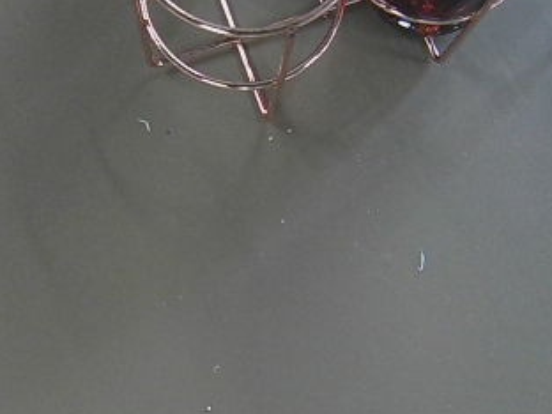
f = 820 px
**Question:** How far away from the viewer does the surface at <538, 388> sit?
(A) 14.9 in
(B) 23.4 in
**Answer:** (A) 14.9 in

**Question:** How far is the surface at <112, 68> from the surface at <114, 220>?
(A) 5.6 in
(B) 1.9 in
(C) 2.8 in
(D) 3.9 in
**Answer:** (C) 2.8 in

**Question:** Depth to the surface at <112, 68>, please.
(A) 14.7 in
(B) 31.5 in
**Answer:** (A) 14.7 in

